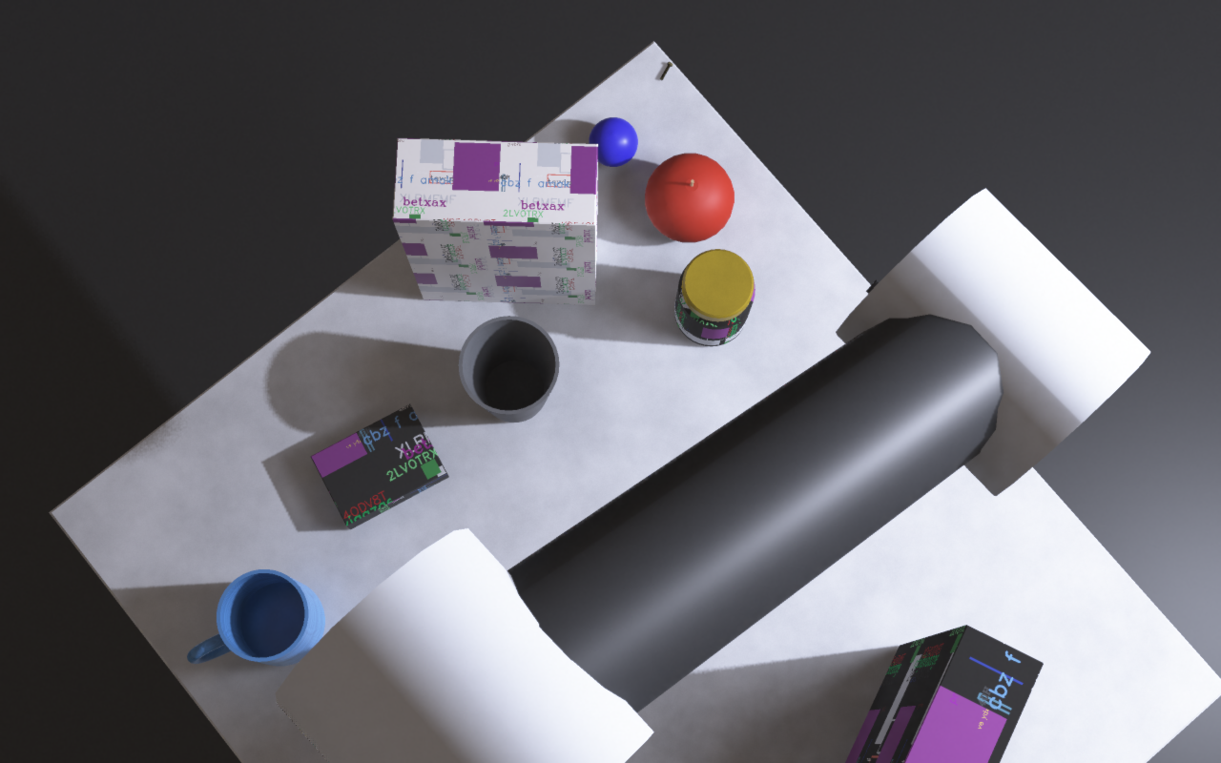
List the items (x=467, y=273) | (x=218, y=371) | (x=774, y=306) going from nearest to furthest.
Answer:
(x=467, y=273)
(x=774, y=306)
(x=218, y=371)

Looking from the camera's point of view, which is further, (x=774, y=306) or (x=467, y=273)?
(x=774, y=306)

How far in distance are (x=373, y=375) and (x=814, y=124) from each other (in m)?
1.026

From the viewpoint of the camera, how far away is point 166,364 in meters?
2.227

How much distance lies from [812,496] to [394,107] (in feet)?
5.425

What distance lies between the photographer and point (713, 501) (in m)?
0.731

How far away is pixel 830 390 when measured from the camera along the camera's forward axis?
2.558 feet

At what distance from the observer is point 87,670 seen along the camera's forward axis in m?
2.146

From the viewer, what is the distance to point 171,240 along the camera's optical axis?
7.417 feet

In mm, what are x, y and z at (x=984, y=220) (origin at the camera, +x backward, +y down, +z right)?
(-827, -78, 181)

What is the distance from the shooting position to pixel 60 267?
225.2cm

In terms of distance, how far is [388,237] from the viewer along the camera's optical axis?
226.4 centimetres

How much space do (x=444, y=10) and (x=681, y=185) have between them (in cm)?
100.9

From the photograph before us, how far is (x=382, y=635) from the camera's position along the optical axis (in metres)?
0.655

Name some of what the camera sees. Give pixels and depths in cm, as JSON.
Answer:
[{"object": "box", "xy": [380, 466], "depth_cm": 141.7}, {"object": "jar", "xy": [714, 298], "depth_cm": 137.6}]

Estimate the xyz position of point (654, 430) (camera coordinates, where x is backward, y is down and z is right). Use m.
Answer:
(-1.453, 0.042, 0.038)

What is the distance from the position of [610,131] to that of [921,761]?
604 millimetres

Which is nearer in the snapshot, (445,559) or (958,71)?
(445,559)
